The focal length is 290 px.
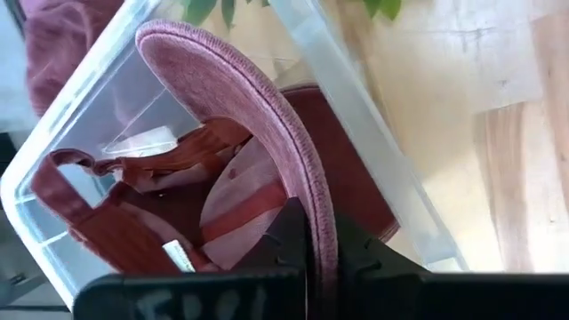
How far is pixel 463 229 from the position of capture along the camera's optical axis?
0.753 ft

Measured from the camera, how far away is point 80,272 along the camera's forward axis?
8.30 inches

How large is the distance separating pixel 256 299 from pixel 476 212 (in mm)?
241

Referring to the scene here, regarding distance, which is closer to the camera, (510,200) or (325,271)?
(325,271)

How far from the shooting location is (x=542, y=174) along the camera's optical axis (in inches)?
7.79

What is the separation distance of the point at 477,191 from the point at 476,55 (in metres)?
0.100

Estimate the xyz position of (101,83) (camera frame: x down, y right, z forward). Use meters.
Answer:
(-0.041, -0.096, 0.148)

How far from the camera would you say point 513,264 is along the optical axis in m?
0.220

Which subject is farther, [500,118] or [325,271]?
[500,118]

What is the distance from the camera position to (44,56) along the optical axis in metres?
0.282

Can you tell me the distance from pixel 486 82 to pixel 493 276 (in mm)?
209

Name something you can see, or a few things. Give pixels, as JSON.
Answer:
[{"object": "maroon hat", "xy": [266, 169]}]

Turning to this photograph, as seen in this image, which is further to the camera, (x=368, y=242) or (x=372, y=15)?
(x=372, y=15)

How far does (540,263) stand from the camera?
212 mm

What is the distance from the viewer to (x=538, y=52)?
0.183 meters

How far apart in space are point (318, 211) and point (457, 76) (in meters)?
0.186

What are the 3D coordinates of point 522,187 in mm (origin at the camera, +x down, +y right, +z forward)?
(17, 169, 205)

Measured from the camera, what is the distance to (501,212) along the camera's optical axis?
21.4 cm
